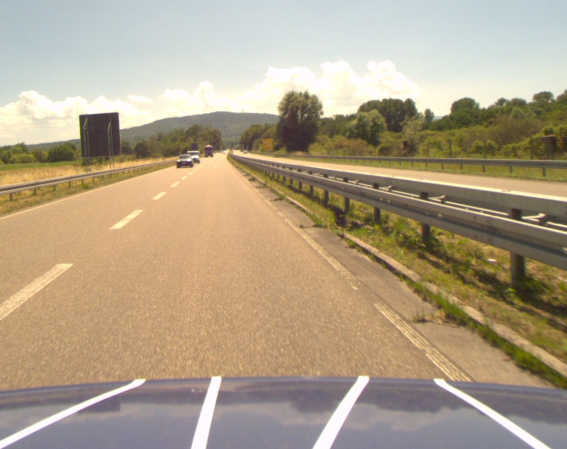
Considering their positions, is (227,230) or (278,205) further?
(278,205)

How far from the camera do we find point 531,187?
54.8ft

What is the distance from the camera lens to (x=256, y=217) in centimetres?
1081

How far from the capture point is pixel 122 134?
33.0m

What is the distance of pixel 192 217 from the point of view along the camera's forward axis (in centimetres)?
1113

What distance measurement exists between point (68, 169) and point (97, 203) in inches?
524

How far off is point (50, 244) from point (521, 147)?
41639 millimetres

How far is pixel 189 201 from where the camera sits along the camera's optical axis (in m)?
14.8

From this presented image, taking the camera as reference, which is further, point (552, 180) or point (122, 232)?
point (552, 180)

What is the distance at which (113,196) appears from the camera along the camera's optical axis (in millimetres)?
17293

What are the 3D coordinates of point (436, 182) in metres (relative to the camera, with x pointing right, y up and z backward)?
(6.22, 1.85, -19.45)

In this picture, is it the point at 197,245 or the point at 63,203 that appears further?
the point at 63,203

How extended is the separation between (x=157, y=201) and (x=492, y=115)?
48.5m

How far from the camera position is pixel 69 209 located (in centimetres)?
1313

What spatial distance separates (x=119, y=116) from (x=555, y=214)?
1202 inches

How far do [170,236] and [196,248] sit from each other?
1408 millimetres

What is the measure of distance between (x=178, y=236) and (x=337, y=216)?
13.1 feet

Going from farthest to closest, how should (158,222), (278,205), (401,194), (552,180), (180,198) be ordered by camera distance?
(552,180) → (180,198) → (278,205) → (158,222) → (401,194)

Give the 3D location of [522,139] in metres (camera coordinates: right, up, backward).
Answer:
(22.29, 8.39, -44.94)

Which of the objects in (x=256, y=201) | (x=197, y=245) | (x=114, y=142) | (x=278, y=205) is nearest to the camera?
(x=197, y=245)

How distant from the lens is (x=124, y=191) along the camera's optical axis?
63.5 ft

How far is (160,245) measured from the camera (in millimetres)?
8017

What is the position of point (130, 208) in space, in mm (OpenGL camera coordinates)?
(-4900, 460, -13167)
